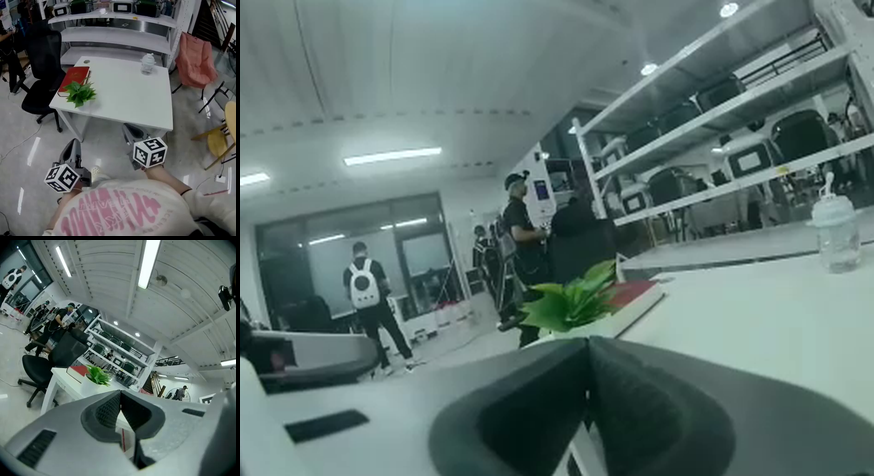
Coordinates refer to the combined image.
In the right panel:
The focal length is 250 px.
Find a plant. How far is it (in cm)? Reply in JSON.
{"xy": [575, 297], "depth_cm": 37.4}
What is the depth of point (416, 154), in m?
2.656
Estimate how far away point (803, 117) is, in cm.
101.1
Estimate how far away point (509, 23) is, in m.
1.784
